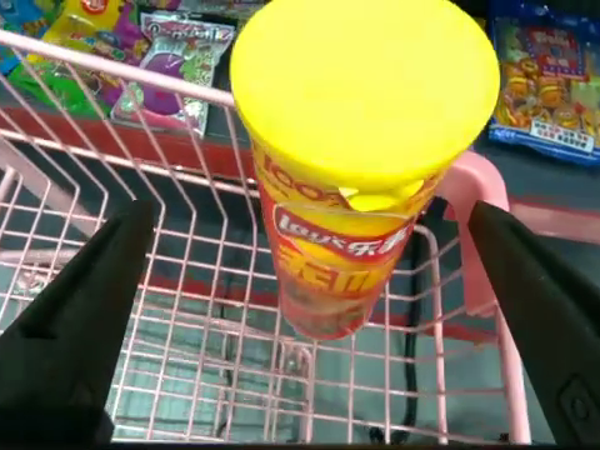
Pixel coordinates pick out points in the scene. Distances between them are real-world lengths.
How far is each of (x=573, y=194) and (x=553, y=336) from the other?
478 mm

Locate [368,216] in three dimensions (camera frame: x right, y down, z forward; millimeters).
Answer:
(21, -2, 124)

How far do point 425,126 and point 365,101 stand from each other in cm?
1.7

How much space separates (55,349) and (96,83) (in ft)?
1.52

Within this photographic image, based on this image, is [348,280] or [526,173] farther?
[526,173]

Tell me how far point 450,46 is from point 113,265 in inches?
4.31

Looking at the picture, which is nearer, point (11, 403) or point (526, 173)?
point (11, 403)

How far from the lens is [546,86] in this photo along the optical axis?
507mm

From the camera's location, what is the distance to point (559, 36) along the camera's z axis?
54.7 centimetres

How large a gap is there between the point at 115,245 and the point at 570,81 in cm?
59.4

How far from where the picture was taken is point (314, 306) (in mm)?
200

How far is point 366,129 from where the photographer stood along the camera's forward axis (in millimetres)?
108

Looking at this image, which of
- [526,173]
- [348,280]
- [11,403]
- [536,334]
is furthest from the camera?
[526,173]

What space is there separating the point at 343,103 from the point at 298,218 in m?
0.04

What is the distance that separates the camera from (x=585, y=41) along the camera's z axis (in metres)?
0.55

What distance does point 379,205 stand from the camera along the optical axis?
119 mm

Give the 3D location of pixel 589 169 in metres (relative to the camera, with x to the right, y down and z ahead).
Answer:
(0.349, -0.067, 0.498)

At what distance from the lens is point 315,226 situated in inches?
5.22

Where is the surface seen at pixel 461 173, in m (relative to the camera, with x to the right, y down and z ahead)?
(0.083, -0.026, 0.210)

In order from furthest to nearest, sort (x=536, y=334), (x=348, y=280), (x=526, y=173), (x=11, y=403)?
(x=526, y=173)
(x=348, y=280)
(x=536, y=334)
(x=11, y=403)

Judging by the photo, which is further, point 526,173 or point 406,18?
point 526,173

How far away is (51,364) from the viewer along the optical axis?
7.1 cm

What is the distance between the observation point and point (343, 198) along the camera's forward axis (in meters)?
0.12
